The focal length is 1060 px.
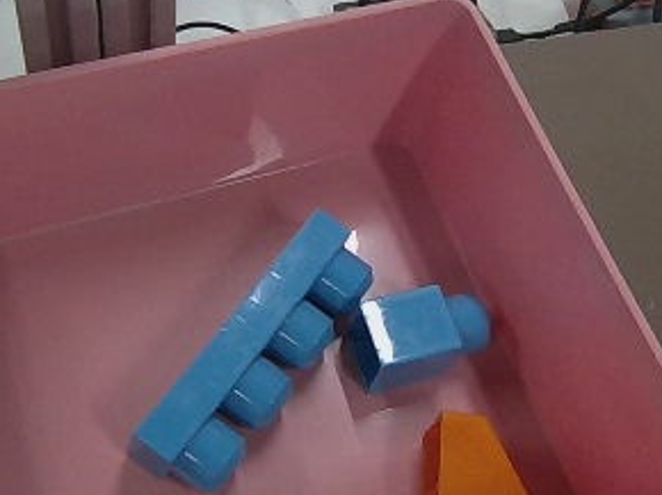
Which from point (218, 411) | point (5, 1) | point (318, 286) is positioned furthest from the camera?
point (5, 1)

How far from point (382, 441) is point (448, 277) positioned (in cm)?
8.7

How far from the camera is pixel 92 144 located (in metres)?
0.443

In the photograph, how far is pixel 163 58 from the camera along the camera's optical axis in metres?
0.414

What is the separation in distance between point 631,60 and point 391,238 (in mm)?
189

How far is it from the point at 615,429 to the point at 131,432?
7.74 inches

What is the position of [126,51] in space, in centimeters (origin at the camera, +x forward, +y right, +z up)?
(45.0, -8.5, 8.2)

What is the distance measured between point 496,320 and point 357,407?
78 millimetres

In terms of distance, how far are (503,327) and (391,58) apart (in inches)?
5.22

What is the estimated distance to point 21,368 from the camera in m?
0.451

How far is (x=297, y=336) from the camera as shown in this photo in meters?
0.448

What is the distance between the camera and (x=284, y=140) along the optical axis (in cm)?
49.2

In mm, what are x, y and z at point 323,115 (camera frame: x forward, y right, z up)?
(488, -4, 61)

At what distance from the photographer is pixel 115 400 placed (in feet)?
1.475

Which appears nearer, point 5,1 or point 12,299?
point 12,299

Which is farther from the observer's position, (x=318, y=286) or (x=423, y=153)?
(x=423, y=153)

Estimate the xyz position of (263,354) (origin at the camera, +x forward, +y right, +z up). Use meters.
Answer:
(0.456, -0.028, -0.046)

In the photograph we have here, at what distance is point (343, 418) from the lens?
0.459 meters

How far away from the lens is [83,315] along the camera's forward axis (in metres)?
0.466

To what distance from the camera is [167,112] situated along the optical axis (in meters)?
0.443

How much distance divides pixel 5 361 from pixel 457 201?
21.1cm

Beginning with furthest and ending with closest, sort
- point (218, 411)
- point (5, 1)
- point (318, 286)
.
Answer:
point (5, 1), point (318, 286), point (218, 411)
